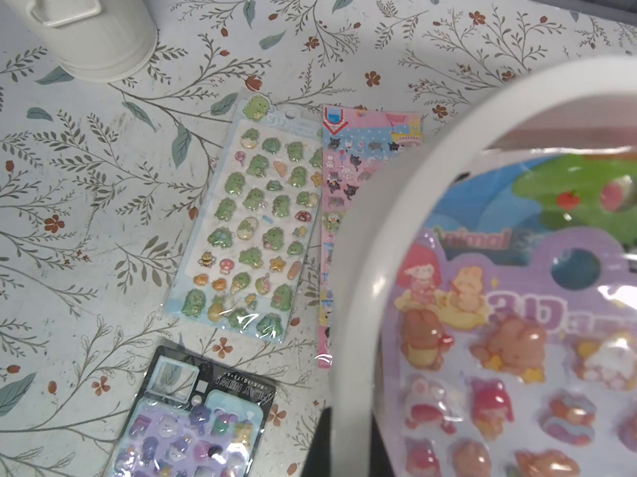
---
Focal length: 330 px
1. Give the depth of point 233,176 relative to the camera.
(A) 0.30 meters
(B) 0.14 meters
A
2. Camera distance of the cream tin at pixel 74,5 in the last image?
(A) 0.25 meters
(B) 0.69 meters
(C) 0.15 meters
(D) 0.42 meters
A
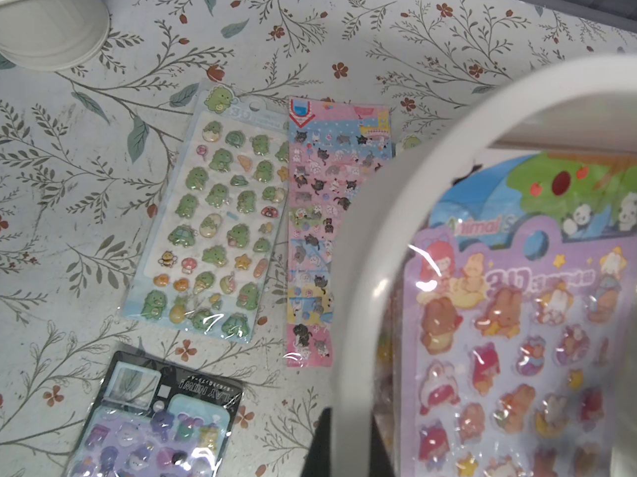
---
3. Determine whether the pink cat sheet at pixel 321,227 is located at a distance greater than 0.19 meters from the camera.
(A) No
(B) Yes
B
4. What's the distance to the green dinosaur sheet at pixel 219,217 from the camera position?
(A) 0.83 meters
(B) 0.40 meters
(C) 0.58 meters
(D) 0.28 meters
D
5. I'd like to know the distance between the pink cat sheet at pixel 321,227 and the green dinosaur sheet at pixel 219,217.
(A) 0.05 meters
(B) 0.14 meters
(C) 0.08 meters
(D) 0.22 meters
C
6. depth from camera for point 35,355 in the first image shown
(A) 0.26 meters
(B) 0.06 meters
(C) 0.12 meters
A
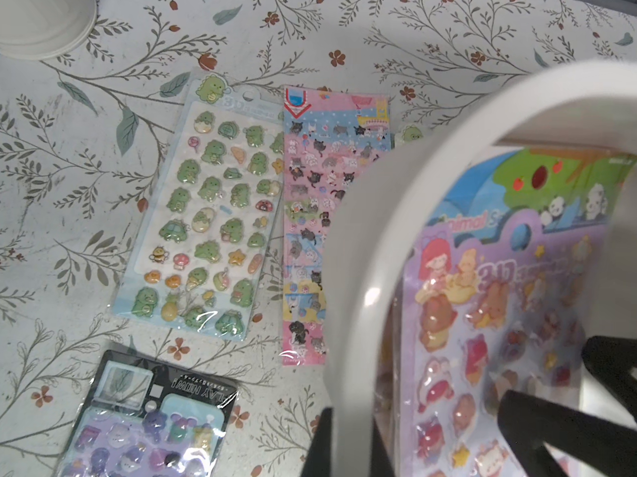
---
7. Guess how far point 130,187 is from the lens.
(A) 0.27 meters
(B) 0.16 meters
A
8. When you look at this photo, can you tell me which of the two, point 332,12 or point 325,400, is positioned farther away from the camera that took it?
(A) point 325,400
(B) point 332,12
B
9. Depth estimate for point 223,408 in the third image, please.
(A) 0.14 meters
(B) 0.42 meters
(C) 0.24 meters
C
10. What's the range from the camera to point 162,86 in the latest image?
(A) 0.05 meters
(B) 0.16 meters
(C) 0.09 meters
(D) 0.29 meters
D
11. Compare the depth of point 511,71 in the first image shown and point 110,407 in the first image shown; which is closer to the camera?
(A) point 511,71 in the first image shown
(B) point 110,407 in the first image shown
B
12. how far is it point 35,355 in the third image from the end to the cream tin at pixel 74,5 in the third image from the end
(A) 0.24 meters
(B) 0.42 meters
A
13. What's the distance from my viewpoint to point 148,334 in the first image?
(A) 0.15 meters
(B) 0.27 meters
B
